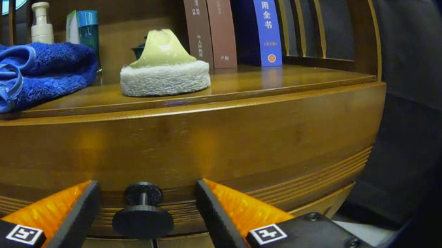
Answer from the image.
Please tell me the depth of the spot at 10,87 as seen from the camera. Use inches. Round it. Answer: 4
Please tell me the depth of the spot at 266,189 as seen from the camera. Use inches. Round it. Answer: 7
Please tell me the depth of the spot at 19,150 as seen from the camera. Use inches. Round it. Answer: 4
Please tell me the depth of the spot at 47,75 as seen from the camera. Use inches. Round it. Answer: 5
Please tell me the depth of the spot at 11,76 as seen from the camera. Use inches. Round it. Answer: 4
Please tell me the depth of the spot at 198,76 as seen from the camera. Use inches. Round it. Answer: 6
